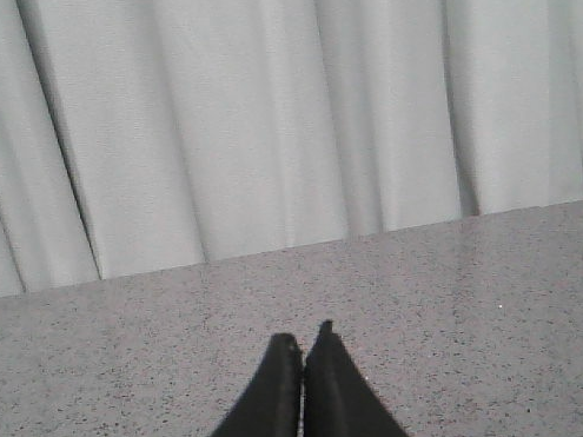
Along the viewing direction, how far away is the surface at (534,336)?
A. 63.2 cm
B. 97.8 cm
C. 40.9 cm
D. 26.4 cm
C. 40.9 cm

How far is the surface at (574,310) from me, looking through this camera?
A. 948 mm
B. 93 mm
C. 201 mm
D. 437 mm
D. 437 mm

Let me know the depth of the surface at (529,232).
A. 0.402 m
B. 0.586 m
B. 0.586 m

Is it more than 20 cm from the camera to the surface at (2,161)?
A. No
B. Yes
B. Yes

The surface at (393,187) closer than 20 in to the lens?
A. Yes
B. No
B. No

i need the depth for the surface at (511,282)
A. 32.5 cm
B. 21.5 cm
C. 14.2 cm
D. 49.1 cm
D. 49.1 cm

